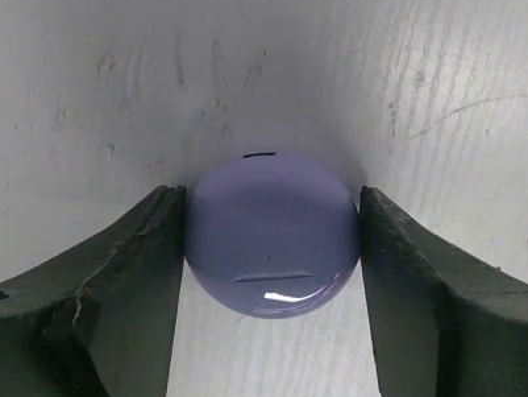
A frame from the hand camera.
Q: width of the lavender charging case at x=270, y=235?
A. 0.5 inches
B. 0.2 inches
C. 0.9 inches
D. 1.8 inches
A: D
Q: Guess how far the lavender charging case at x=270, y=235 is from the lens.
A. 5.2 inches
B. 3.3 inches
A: A
